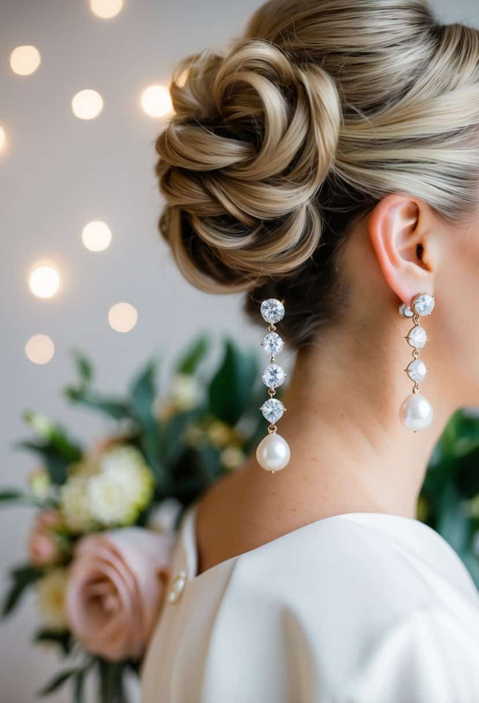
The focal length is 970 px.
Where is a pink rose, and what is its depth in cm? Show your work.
Position in the image: (118, 591)
Opposite edges: (100, 655), (134, 527)
Size in pixels = √((134 - 100)² + (655 - 527)²) = 132 px
Physical size ≈ 8.6 cm
Distance from the camera = focal length · physical size / size in pixels = 970 · 8.6 / 132 = 63.2 cm
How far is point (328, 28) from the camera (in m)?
0.507
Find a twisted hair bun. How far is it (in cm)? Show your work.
Position in the image: (247, 165)
Opposite edges: (225, 289), (266, 43)
Size in pixels = √((266 - 225)² + (289 - 43)²) = 249 px
Physical size ≈ 13.1 cm
Distance from the camera = focal length · physical size / size in pixels = 970 · 13.1 / 249 = 51.0 cm
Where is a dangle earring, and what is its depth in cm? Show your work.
Position in the image: (273, 406)
Opposite edges: (272, 298), (273, 472)
Size in pixels = √((273 - 272)² + (472 - 298)²) = 174 px
Physical size ≈ 9.2 cm
Distance from the camera = focal length · physical size / size in pixels = 970 · 9.2 / 174 = 51.3 cm
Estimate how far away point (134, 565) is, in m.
0.618
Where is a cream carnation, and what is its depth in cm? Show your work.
Position in the image: (120, 487)
Opposite edges: (107, 525), (133, 448)
Size in pixels = √((133 - 107)² + (525 - 448)²) = 81 px
Physical size ≈ 5.5 cm
Distance from the camera = focal length · physical size / size in pixels = 970 · 5.5 / 81 = 65.9 cm
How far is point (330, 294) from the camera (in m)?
0.541
